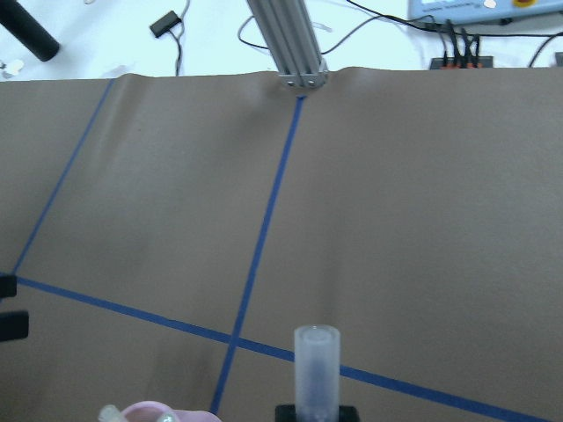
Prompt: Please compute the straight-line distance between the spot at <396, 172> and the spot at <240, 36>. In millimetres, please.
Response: About 486 millimetres

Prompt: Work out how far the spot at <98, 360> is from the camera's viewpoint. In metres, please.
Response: About 0.492 metres

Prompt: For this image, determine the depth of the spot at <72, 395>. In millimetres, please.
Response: About 484 millimetres

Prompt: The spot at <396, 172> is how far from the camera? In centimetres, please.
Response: About 47.4 centimetres

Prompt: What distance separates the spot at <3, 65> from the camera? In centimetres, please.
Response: About 99.7 centimetres

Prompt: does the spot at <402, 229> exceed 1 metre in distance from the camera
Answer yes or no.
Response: No

